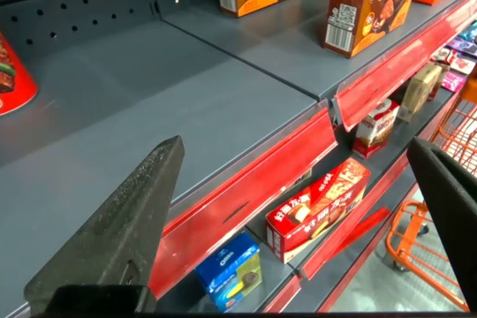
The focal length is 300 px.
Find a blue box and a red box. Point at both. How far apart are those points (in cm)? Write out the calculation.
Blue box: pixel (229, 272), depth ≈ 45.9 cm
Red box: pixel (305, 216), depth ≈ 55.2 cm
Difference in the image plane ≈ 14.7 cm
Depth difference = 55.2 - 45.9 = 9.3 cm
Total distance = √(difference in the image plane² + depth difference²) = √(14.7² + 9.3²) = 17.4 cm
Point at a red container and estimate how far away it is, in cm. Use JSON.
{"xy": [12, 84], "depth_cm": 25.4}
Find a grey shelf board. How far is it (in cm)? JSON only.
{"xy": [271, 38], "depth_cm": 34.7}
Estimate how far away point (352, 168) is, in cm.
62.5
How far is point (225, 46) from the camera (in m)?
0.335
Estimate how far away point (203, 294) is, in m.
0.545
